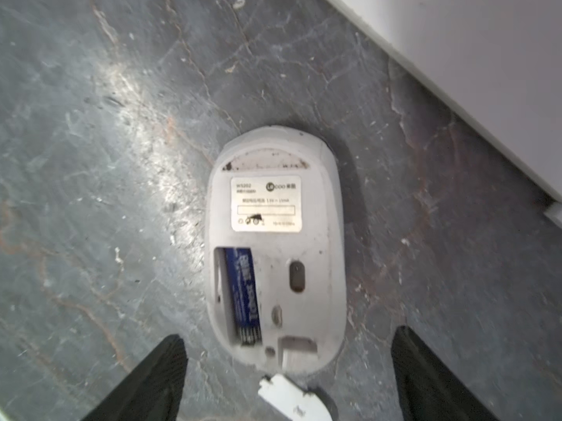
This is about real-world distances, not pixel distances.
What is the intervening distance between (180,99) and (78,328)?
13.0cm

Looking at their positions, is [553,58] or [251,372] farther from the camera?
[251,372]

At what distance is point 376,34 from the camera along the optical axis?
101 millimetres

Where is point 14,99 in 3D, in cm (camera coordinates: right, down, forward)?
(-11.5, -4.5, 11.3)

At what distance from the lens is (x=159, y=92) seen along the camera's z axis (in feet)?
0.368

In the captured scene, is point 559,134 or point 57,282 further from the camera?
point 57,282

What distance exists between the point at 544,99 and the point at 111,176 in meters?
0.190

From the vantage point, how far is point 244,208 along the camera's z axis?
3.73 inches

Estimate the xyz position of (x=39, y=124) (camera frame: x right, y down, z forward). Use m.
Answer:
(-0.107, -0.035, 0.116)

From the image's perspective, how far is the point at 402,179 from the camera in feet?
0.403

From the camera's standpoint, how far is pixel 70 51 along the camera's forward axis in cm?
10.8

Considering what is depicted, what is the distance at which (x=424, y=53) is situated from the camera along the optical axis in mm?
100

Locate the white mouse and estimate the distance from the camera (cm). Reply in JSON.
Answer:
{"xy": [275, 239], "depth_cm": 9.5}

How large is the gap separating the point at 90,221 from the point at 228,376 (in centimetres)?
11.0

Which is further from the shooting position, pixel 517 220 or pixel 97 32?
pixel 517 220

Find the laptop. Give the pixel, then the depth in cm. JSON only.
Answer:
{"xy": [522, 82], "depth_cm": 10.4}

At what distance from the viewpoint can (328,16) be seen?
10.5cm

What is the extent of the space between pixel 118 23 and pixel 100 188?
0.067m

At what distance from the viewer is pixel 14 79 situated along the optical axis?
4.36 inches
